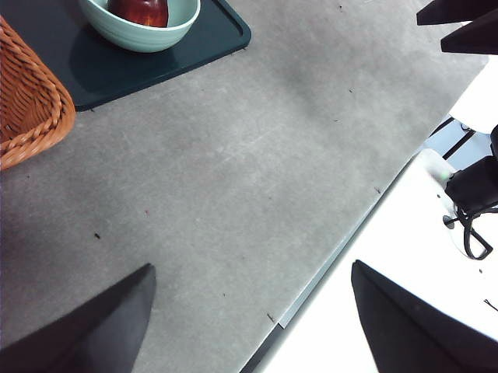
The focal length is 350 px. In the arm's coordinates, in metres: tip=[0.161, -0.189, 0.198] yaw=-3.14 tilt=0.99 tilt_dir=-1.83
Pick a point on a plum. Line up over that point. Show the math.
Plum: pixel (141, 12)
Spot straight below the gripper: (169, 352)
Gap right in the picture ≈ -0.076 m
Gap up in the picture ≈ 0.280 m
Picture right, in the arm's axes = (cos(yaw), sin(yaw)) = (cos(-3.14), sin(-3.14)) = (-1.000, -0.002)
Picture up, in the arm's axes = (-sin(yaw), cos(yaw)) = (0.002, -1.000)
Move = gap right × picture right + gap up × picture up = -0.076 × (-1.000, -0.002) + 0.280 × (0.002, -1.000) = (0.077, -0.280) m
Goal = tip + move = (0.161, -0.189) + (0.077, -0.280) = (0.238, -0.469) m
Distance to move = √(0.077² + (-0.280)²) = 0.290 m
Lined up before the move (within 0.02 m)? 0.290 ≥ 0.02, so no
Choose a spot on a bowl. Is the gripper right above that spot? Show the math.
Bowl: pixel (133, 35)
Spot straight below the gripper: (169, 352)
Gap right in the picture ≈ -0.077 m
Gap up in the picture ≈ 0.252 m
Picture right, in the arm's axes = (cos(yaw), sin(yaw)) = (cos(-3.14), sin(-3.14)) = (-1.000, -0.002)
Picture up, in the arm's axes = (-sin(yaw), cos(yaw)) = (0.002, -1.000)
Move = gap right × picture right + gap up × picture up = -0.077 × (-1.000, -0.002) + 0.252 × (0.002, -1.000) = (0.078, -0.252) m
Goal = tip + move = (0.161, -0.189) + (0.078, -0.252) = (0.239, -0.441) m
Distance to move = √(0.078² + (-0.252)²) = 0.264 m
Lined up (within 0.02 m)? 0.264 ≥ 0.02, so no
